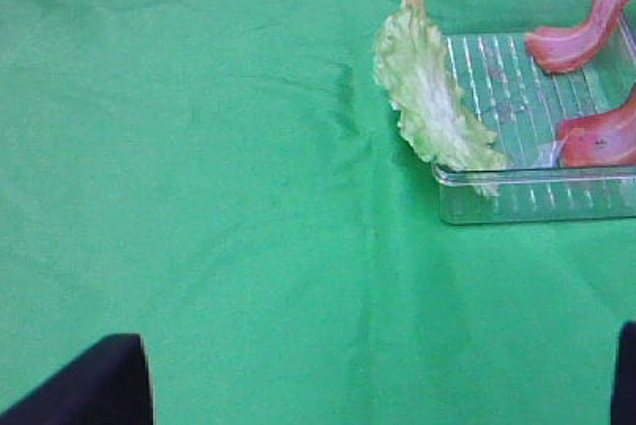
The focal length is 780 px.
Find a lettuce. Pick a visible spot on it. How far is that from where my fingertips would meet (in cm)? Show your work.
Where the fingertips would meet: at (376, 381), depth ≈ 12.1 cm
Lettuce: at (437, 125), depth ≈ 42.4 cm
Ahead = object depth − fingertip depth = 42.4 − 12.1 = 30.3 cm
Right of the fingertips ≈ 3.4 cm
Down from the fingertips ≈ -6.0 cm
Straight-line distance = √(ahead² + right² + down²) = √(30.3² + 3.4² + (-6.0)²) = 31.1 cm
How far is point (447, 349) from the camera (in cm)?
39.6
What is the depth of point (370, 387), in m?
0.384
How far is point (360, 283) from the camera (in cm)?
42.4
